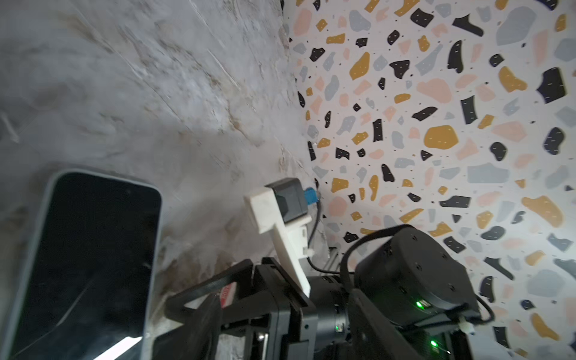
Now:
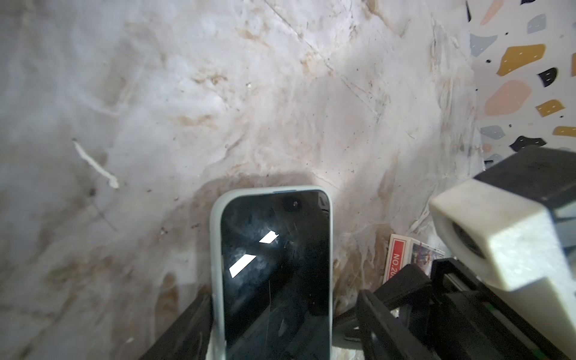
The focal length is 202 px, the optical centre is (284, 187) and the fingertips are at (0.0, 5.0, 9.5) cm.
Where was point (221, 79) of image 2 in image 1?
[119, 120]
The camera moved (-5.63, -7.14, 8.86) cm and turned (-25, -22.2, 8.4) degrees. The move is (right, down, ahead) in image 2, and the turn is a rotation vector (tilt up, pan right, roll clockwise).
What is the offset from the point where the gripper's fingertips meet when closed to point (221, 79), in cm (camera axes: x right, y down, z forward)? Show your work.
In image 1: (119, 120)
Lens distortion: small, but non-square pixels can throw off triangulation
Estimated depth ~ 9.8 cm
Right of the camera ~ -3.0 cm
Down from the camera ~ -4.9 cm
Offset = (right, down, depth) - fingertips = (-3.0, -4.9, 9.8) - (0.0, 5.0, 9.5) = (-3.0, -9.9, 0.3) cm
Between the fingers? no
